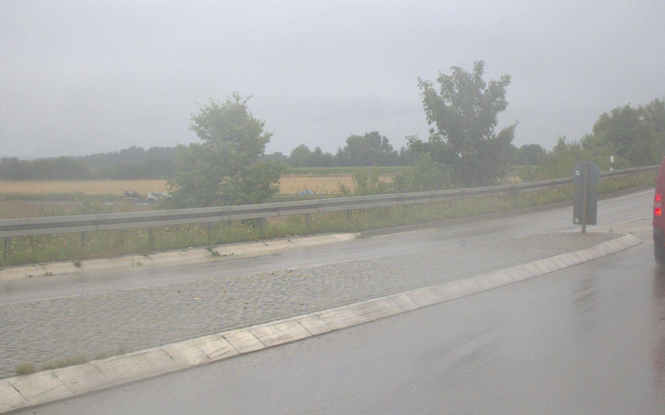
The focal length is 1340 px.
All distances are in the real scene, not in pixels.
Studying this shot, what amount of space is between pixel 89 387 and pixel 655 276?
43.3ft

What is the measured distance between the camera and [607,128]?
7968 cm

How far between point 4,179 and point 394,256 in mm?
13196

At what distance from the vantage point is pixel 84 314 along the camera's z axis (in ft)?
44.2

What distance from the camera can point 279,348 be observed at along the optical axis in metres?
12.3

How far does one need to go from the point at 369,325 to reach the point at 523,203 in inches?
1092

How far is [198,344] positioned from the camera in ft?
37.5

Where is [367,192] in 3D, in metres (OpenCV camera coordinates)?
(1.04, -0.43, 39.18)

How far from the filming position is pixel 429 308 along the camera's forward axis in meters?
15.8

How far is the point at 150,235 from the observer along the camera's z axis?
88.1ft

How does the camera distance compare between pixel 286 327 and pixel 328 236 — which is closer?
pixel 286 327

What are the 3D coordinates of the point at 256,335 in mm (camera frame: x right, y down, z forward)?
(-700, 1171, 12346)

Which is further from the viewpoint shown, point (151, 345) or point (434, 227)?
point (434, 227)

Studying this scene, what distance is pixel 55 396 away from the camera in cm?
932

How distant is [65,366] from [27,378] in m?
0.48

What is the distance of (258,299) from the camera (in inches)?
595

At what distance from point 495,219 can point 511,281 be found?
19.1 m

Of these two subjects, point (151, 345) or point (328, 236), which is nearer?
point (151, 345)

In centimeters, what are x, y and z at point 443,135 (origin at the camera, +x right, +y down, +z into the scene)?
(413, -265, 5001)

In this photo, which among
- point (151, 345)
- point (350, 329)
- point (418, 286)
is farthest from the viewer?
point (418, 286)

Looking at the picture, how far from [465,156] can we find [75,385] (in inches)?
1604

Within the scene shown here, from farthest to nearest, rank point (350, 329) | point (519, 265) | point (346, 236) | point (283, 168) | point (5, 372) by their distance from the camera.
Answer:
point (283, 168) → point (346, 236) → point (519, 265) → point (350, 329) → point (5, 372)

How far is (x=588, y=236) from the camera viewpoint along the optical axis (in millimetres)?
27282
